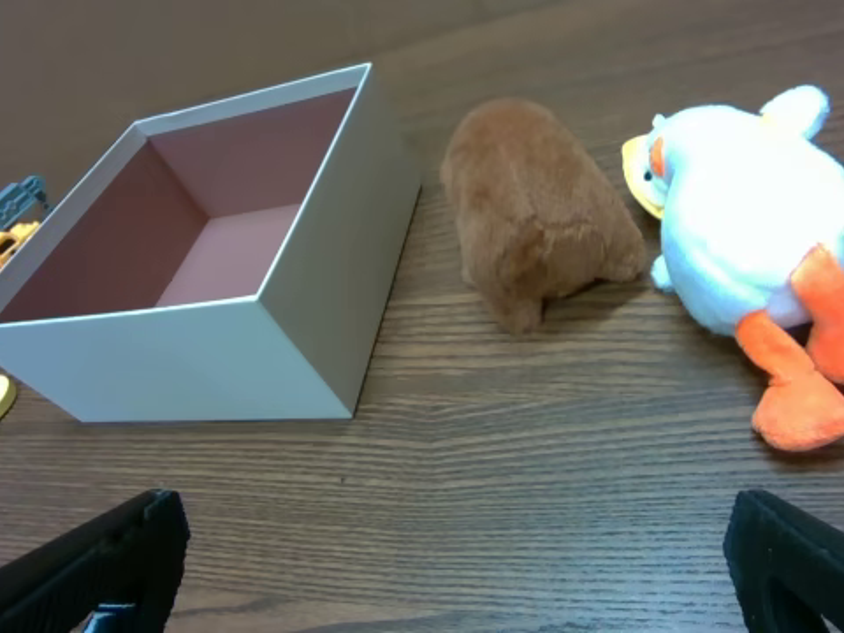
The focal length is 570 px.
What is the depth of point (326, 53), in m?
0.615
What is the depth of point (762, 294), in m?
0.213
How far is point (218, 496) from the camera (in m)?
0.280
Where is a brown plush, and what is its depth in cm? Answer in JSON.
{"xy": [549, 236], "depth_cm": 24.5}
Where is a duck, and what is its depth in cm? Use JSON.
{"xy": [763, 262], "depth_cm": 20.8}
